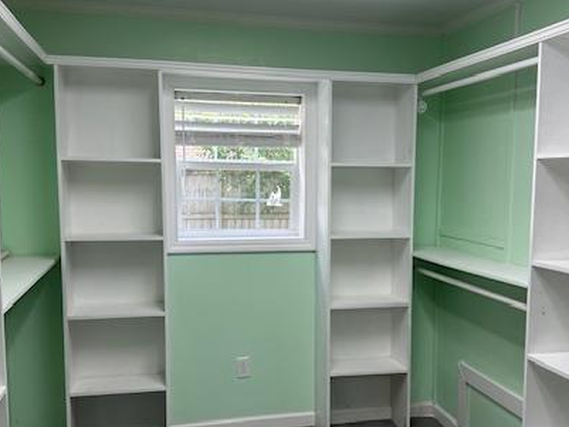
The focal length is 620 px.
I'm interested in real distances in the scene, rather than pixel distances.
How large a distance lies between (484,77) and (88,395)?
264 centimetres

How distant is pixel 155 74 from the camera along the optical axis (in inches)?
142

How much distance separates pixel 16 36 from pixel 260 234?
1793 millimetres

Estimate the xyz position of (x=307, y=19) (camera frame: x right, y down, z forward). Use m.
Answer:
(0.14, -1.17, 3.82)

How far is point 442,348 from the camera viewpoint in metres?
3.99

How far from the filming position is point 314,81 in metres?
3.64

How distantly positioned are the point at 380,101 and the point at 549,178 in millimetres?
1607

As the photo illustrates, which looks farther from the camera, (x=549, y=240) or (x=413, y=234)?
(x=413, y=234)

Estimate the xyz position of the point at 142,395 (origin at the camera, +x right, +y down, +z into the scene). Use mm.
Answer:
(-850, 1091, 3699)

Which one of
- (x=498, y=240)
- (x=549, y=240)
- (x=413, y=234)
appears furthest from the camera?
(x=413, y=234)

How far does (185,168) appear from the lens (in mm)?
3773

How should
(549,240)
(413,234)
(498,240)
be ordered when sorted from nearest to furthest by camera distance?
(549,240) < (498,240) < (413,234)

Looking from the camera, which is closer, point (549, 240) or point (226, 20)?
point (549, 240)

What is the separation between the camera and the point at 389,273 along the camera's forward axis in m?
3.99

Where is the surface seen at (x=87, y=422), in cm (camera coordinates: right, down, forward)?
(-117, 124, 366)

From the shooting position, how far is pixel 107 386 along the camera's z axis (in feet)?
11.4

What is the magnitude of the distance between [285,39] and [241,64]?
0.32 m

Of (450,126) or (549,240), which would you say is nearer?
(549,240)

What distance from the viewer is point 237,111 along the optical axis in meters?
3.82

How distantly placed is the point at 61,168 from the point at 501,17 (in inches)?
98.3

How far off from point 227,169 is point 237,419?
155 centimetres

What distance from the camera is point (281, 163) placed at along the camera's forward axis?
3893mm

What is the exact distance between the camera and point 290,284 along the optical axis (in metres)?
3.85
